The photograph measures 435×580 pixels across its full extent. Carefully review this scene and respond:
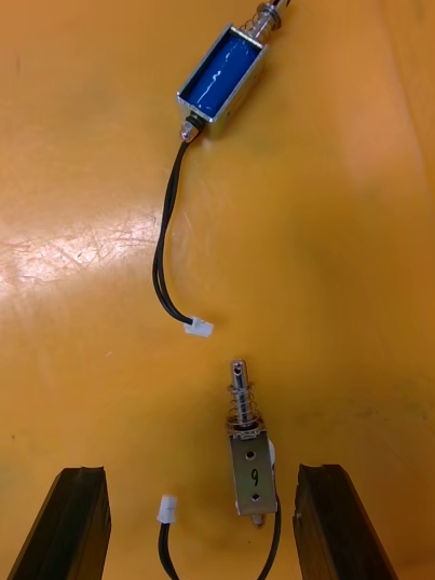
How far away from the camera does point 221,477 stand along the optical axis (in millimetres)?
159

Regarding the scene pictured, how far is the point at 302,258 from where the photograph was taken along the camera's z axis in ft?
0.499

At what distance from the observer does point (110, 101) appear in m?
0.143

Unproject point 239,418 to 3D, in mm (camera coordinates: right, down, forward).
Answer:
(7, 45, 149)

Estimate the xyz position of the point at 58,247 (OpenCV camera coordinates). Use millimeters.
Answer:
(-56, -15, 147)

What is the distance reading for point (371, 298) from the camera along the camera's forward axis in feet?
0.508

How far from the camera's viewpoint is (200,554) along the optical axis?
0.529 ft

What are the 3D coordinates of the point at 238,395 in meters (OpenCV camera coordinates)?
(0.007, 0.037, 0.150)

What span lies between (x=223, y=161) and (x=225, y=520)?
0.132 metres

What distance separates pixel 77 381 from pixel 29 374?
0.056 ft

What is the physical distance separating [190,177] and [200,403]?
8.1 cm

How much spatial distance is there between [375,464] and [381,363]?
0.039 meters

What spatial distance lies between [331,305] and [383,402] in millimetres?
42

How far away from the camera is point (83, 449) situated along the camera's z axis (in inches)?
6.08

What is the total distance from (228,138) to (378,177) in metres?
0.055

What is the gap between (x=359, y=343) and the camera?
156 millimetres

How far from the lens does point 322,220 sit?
15.1cm

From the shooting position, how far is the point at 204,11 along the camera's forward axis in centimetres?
14.2
